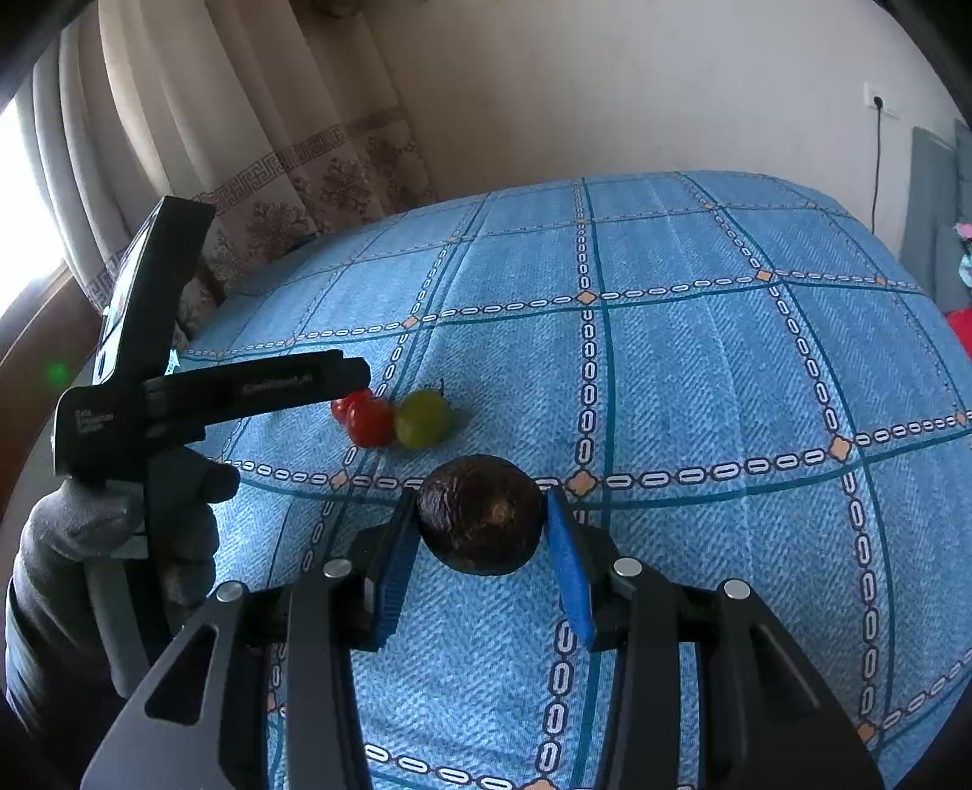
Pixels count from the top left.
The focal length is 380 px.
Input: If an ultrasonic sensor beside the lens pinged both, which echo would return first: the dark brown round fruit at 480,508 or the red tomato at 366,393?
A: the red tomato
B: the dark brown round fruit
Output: B
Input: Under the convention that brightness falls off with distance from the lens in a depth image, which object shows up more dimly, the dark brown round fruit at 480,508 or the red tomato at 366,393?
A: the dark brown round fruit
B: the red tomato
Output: B
